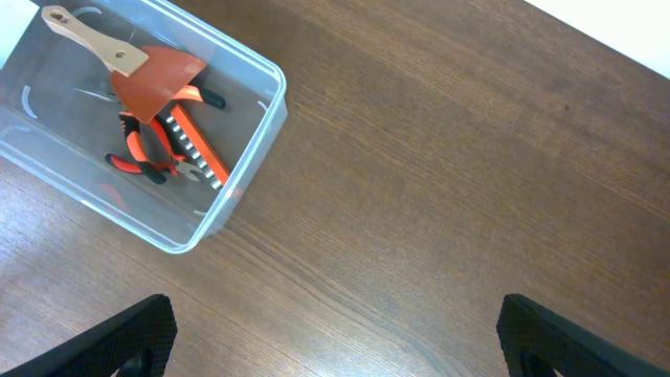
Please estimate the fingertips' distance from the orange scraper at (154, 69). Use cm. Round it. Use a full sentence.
Right now, the orange scraper at (154, 69) is 37 cm from the gripper tips.

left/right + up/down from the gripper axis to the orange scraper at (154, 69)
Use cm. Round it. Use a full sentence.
The in-plane displacement from the gripper axis to the orange scraper at (154, 69) amounts to 20 cm to the left and 4 cm up.

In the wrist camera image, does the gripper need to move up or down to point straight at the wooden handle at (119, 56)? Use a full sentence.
Pointing the TCP at the wooden handle at (119, 56) means moving it in the image up.

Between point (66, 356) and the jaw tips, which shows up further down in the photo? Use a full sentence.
In the photo, point (66, 356) appears further down.

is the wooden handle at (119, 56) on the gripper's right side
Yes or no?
no

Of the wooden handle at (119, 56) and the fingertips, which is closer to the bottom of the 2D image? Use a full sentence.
The fingertips are nearer the bottom of the 2D image than the wooden handle at (119, 56).

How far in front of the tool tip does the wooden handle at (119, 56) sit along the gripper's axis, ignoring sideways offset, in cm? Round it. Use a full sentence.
Only counting the approach direction, the wooden handle at (119, 56) is forward of the fingertip plane by 33 cm.

